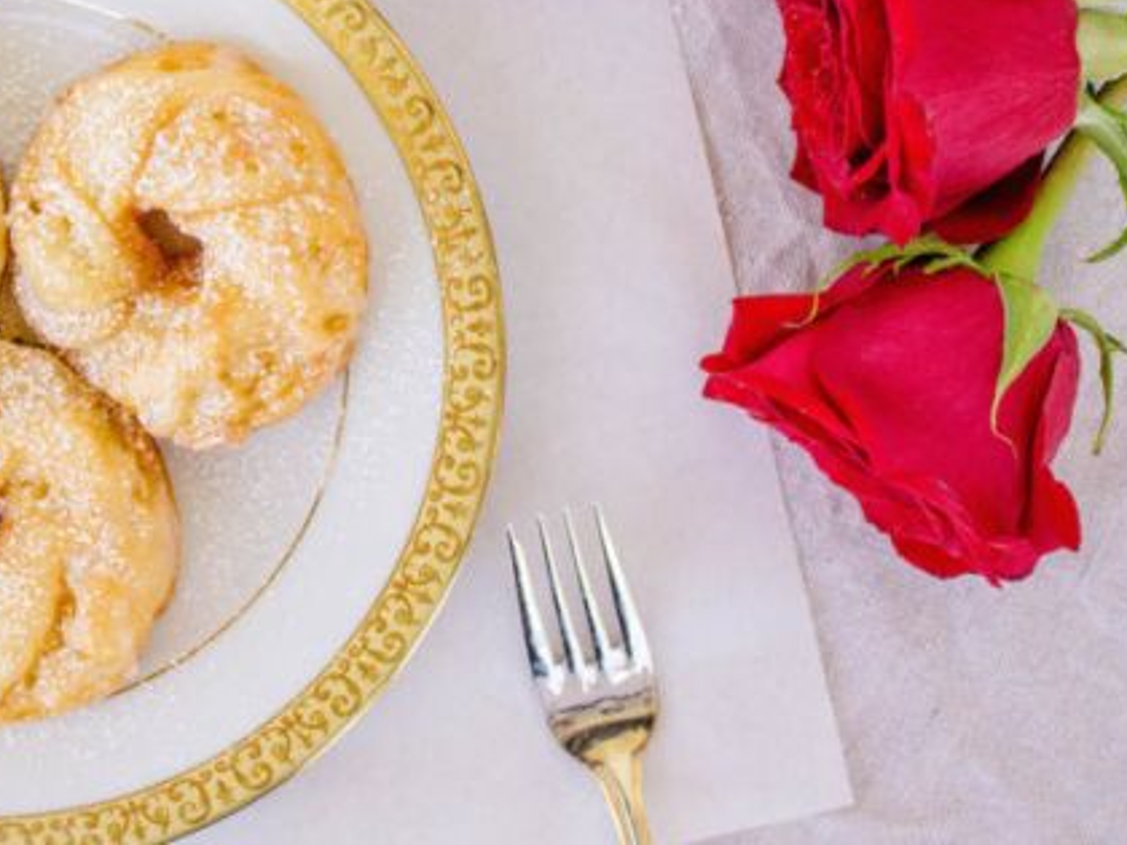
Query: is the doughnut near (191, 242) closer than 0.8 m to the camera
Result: Yes
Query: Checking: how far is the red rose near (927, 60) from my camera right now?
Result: About 0.487 m
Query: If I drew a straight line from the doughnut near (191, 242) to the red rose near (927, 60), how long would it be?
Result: About 0.166 m
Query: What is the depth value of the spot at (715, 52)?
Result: About 0.571 m
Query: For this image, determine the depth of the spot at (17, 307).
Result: About 0.555 m
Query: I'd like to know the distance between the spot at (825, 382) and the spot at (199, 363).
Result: About 0.131 m
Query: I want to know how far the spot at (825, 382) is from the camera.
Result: About 0.511 m
